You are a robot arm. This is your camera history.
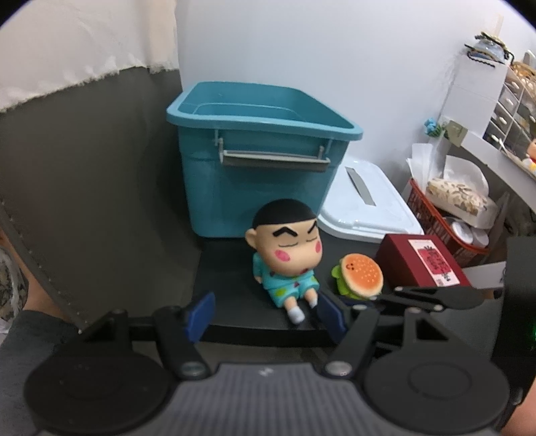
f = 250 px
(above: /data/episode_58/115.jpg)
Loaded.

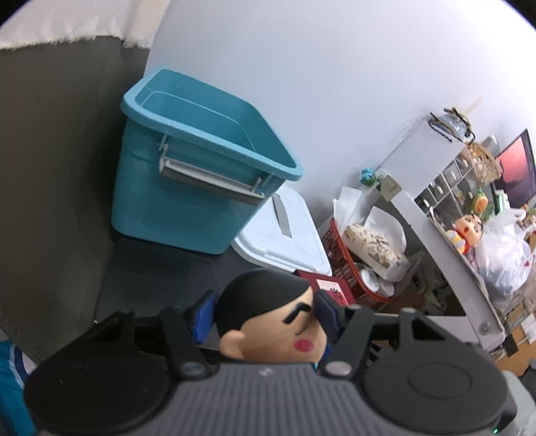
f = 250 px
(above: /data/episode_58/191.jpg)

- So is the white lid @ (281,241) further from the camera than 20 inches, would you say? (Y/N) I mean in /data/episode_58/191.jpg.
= N.
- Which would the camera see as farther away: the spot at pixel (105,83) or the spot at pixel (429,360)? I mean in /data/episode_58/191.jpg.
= spot at pixel (105,83)
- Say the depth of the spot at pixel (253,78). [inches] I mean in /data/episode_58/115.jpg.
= 16.7
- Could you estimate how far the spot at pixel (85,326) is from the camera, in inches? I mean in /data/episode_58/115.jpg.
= 4.8
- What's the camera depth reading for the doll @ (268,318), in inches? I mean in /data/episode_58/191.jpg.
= 4.3
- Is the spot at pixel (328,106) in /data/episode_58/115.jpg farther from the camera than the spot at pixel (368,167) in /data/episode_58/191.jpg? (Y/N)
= N.
